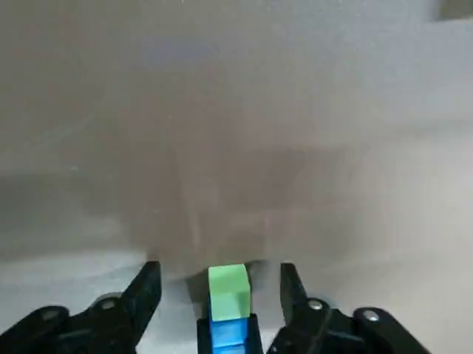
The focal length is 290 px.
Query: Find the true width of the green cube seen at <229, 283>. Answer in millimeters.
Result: Roughly 19 mm.
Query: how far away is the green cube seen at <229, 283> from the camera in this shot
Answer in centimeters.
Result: Roughly 14.1 cm.
